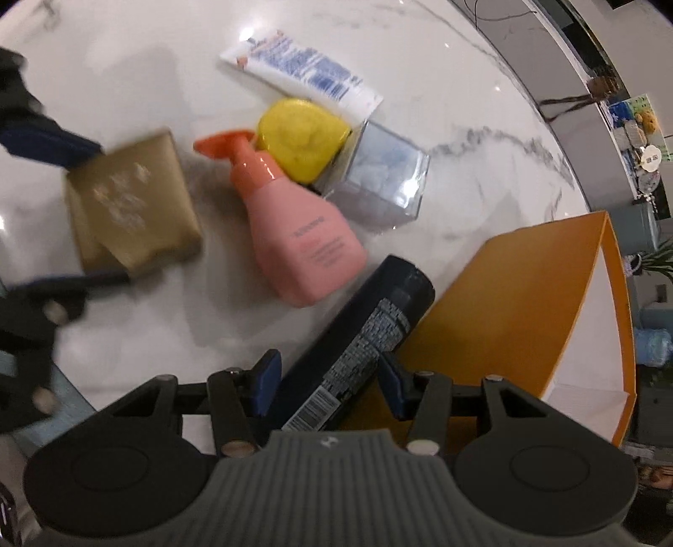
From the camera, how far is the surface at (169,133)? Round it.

12 centimetres

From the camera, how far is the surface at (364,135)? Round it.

16 centimetres

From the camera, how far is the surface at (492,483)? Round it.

4 centimetres

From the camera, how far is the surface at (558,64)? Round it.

88 centimetres

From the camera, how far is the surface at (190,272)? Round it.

16 centimetres

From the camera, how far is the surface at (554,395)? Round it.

29 centimetres

